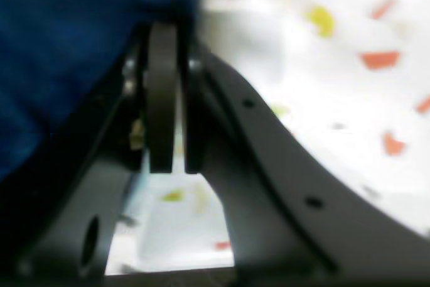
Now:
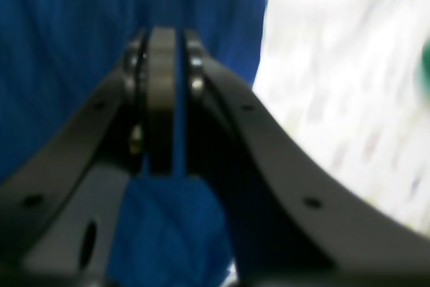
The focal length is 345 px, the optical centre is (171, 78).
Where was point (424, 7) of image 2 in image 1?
out of view
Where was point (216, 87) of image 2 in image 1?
on the gripper
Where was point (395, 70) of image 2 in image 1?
out of view
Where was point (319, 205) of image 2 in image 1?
on the gripper
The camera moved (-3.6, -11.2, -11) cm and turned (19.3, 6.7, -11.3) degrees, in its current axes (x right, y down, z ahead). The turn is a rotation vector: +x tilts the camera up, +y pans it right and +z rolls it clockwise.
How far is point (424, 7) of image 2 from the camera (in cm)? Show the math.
In image 1: out of view, so can't triangulate
Depth ≈ 22.6 cm
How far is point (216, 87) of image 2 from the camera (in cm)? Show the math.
In image 1: it moves with the camera, so can't triangulate
Depth ≈ 8.9 cm
